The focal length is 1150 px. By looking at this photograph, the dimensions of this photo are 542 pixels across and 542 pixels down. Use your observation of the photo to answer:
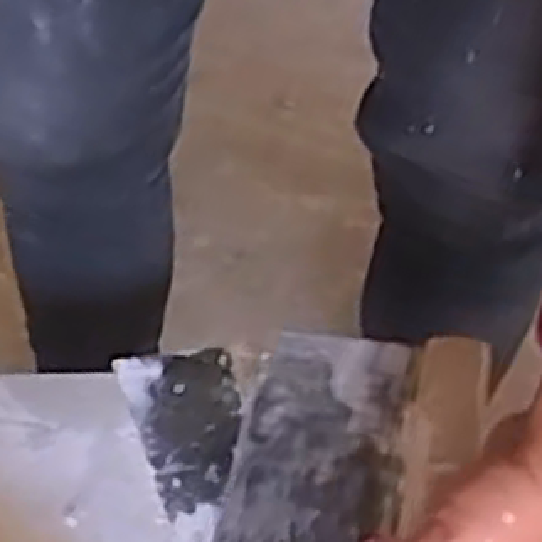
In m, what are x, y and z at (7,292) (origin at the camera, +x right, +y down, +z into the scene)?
(-0.246, 0.020, 1.060)

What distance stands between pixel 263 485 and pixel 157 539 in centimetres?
7.9

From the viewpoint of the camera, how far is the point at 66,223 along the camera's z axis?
26.59 inches

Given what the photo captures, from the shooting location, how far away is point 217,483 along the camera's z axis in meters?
0.611

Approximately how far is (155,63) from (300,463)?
0.225 meters

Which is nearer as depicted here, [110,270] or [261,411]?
[261,411]

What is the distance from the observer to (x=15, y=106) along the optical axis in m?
0.601

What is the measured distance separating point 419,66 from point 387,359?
0.150m

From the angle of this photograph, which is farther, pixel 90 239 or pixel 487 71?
pixel 90 239

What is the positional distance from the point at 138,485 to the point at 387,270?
22.4cm

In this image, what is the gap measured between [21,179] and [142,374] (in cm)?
13.2

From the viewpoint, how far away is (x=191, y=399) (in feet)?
2.128

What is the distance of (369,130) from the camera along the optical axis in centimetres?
62.1

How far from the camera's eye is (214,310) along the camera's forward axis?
116.7 cm

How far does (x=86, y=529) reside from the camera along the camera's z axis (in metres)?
0.583

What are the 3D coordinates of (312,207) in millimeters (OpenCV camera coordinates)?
(43, -67, 1216)

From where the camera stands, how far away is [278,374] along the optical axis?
597mm

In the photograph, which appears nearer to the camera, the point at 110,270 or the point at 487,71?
the point at 487,71

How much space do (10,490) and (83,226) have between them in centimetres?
16.6

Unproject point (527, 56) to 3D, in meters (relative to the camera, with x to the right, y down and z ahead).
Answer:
(0.120, -0.101, 0.548)

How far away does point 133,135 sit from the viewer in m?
0.629
